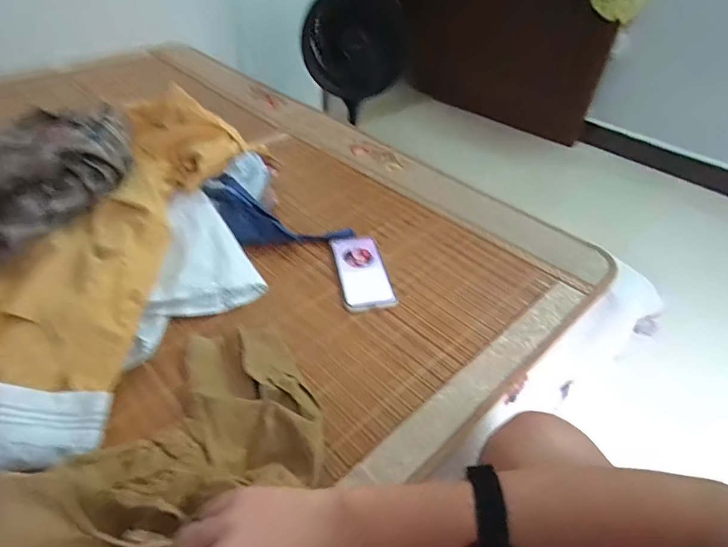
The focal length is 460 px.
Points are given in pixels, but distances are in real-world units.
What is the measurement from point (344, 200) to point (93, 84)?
2.763 feet

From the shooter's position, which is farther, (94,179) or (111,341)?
(94,179)

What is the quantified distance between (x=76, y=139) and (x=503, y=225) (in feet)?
2.31

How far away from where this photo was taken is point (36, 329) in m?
0.52

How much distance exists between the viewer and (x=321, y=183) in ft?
2.97

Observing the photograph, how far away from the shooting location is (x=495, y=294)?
0.69m

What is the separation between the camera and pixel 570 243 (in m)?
0.78

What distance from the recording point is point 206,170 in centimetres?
73.1

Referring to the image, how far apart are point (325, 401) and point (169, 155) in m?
0.48

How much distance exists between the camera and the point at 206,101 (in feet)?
3.98

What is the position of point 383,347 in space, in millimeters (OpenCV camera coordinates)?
(26, 97, 603)

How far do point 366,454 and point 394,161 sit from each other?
25.88 inches

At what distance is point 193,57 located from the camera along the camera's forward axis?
131.6 centimetres

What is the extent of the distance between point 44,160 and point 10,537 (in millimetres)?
473

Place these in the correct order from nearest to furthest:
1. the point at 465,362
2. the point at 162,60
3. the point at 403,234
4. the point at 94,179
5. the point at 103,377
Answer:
the point at 103,377, the point at 465,362, the point at 94,179, the point at 403,234, the point at 162,60

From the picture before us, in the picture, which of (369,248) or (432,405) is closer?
(432,405)

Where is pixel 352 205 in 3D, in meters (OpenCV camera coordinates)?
(-0.020, -0.126, 0.851)

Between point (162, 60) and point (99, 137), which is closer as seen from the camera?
point (99, 137)

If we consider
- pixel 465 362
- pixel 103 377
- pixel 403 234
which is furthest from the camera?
pixel 403 234

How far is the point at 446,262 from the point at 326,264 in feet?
0.62

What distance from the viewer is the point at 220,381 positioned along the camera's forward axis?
52.6 cm

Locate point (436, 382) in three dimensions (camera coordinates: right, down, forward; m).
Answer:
(0.089, 0.134, 0.566)

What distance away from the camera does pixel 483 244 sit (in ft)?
2.53
